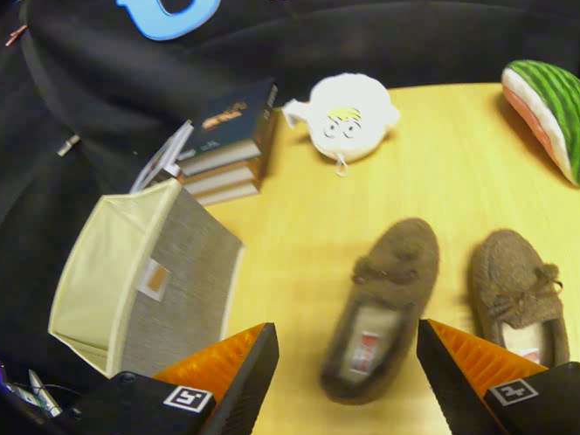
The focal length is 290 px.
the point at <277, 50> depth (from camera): 0.652 m
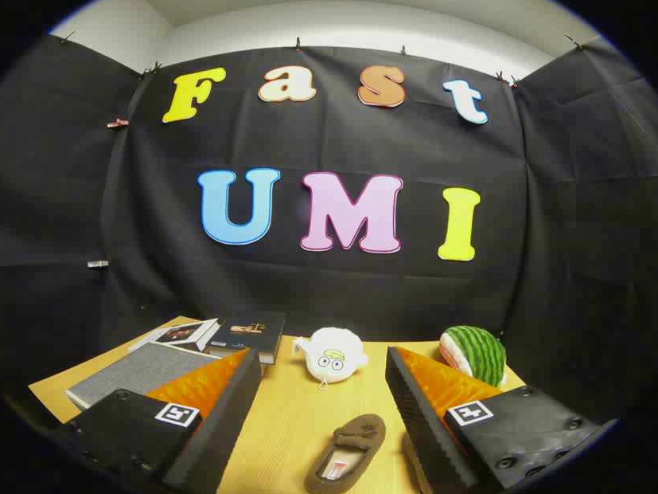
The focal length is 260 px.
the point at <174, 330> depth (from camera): 0.651 m
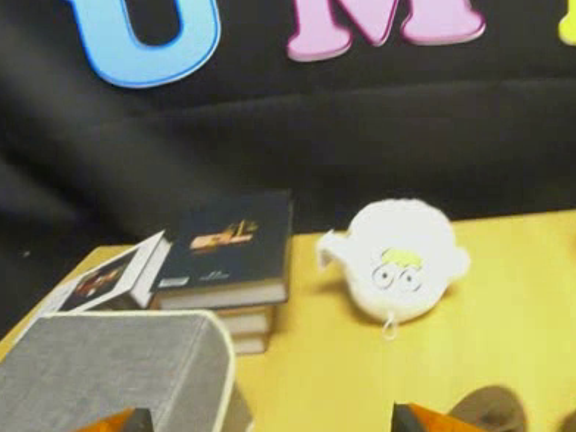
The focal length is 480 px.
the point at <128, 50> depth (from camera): 0.855 m
